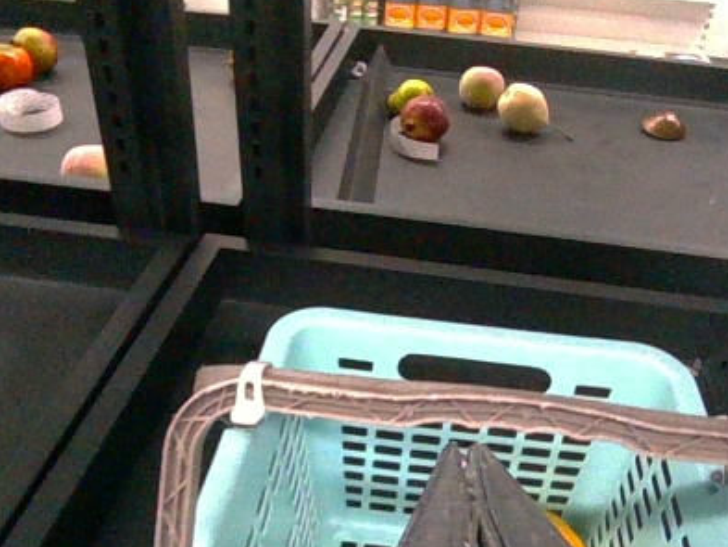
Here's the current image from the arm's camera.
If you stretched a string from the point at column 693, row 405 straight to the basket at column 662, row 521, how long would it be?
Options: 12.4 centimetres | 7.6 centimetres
7.6 centimetres

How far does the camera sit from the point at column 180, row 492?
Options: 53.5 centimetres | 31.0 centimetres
31.0 centimetres

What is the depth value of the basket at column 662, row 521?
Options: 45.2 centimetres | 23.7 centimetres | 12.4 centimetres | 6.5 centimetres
45.2 centimetres

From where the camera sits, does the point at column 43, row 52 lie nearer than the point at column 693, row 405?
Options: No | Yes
No

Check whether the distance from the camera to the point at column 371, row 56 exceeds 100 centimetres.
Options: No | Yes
Yes

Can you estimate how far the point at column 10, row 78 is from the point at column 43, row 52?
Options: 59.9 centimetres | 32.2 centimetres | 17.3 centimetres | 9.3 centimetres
9.3 centimetres

